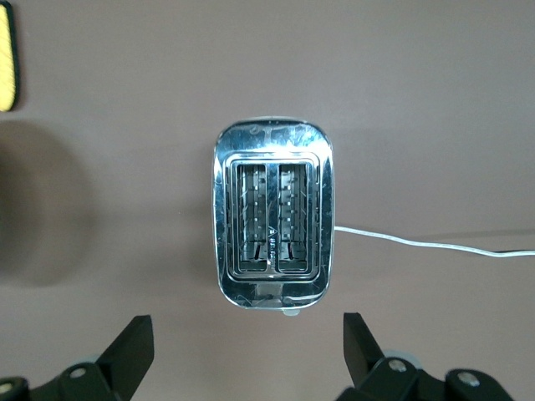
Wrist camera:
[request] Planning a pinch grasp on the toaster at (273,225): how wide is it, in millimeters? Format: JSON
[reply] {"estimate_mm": 153}
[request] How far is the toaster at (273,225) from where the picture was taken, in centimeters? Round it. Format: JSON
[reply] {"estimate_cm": 41}
